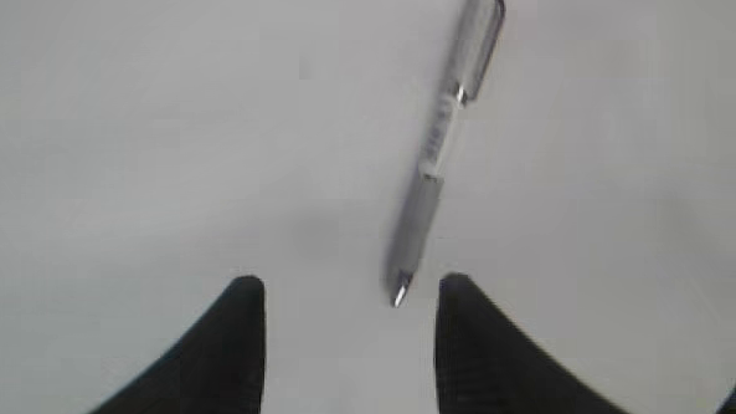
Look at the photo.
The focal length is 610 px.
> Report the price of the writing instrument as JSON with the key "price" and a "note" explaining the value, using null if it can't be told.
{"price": null, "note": "The price can't be told from the photo."}
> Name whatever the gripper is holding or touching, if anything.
Nothing; the gripper is empty.
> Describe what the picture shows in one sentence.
A grey and silver pen with a clip lies on a plain pale surface, with two dark gripper fingers open at the bottom of the view.
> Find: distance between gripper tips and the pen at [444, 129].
~134 mm
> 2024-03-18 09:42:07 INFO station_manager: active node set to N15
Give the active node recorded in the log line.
N15
